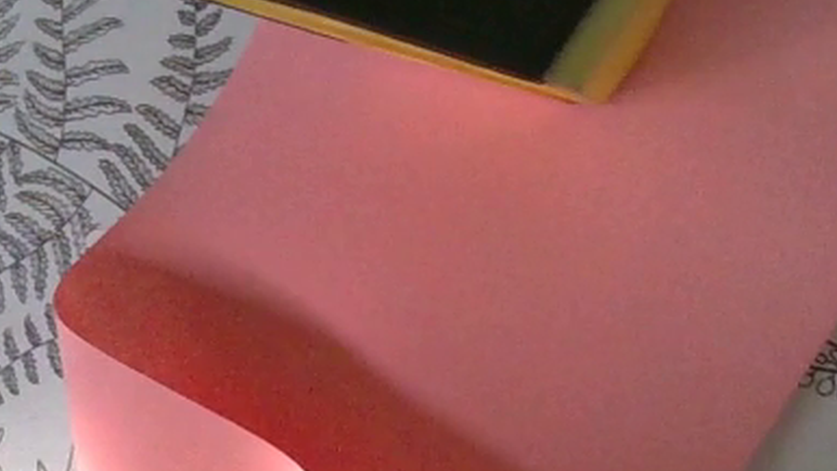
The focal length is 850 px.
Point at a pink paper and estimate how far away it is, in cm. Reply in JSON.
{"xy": [519, 317], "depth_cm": 11.6}
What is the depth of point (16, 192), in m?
0.16
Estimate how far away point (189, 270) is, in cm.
13.9
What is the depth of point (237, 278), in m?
0.14
